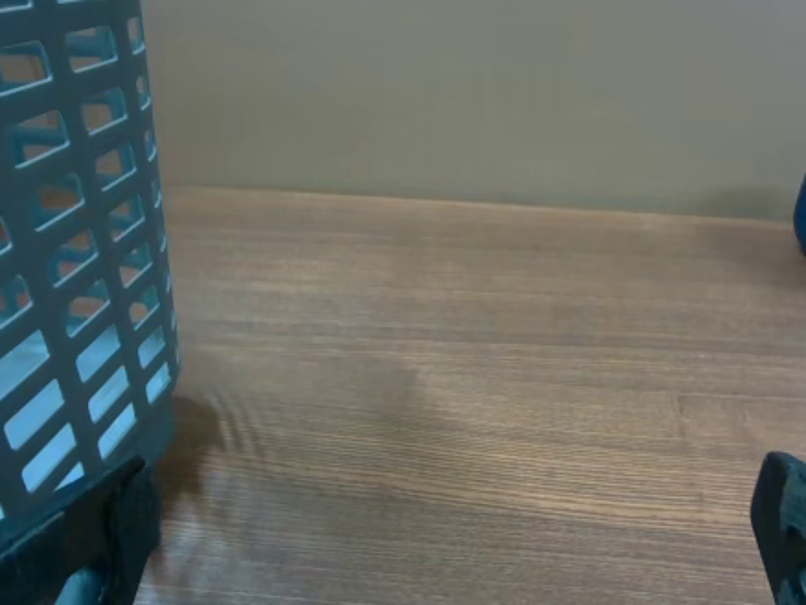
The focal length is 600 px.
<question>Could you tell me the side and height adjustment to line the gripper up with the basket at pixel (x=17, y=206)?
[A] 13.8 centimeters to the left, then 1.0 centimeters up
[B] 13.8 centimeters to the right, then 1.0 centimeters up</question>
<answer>A</answer>
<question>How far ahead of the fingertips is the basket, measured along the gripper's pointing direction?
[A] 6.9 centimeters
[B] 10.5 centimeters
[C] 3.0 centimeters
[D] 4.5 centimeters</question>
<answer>B</answer>
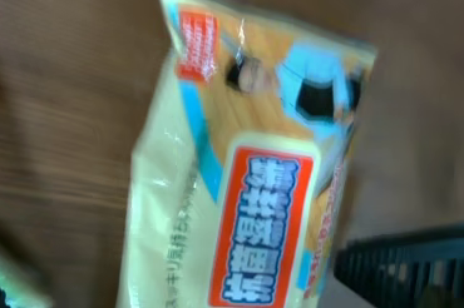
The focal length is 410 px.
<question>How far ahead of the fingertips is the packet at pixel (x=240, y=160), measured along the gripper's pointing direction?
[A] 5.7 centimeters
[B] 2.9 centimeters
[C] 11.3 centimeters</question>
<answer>C</answer>
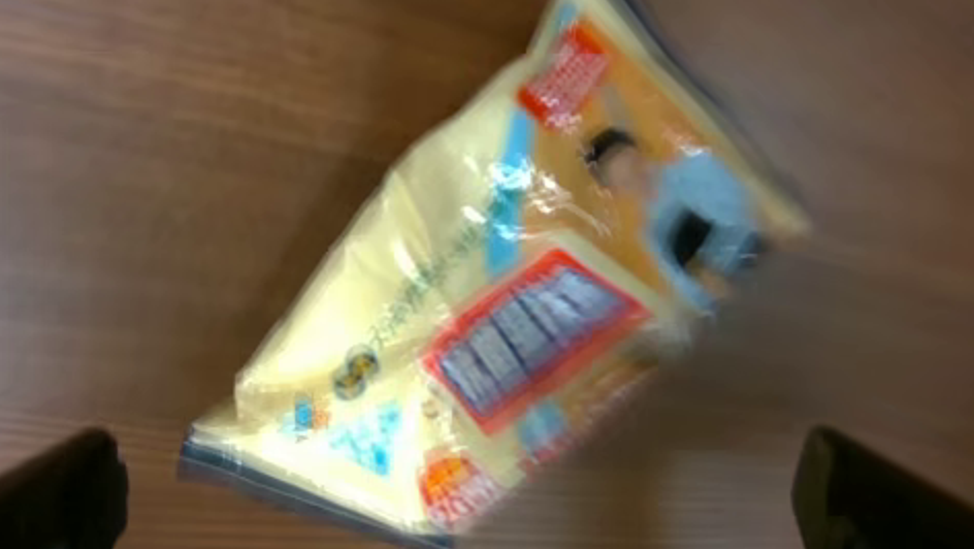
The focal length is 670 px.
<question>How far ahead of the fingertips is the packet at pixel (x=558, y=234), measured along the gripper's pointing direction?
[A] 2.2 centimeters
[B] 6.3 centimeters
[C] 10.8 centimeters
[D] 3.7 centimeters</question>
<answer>C</answer>
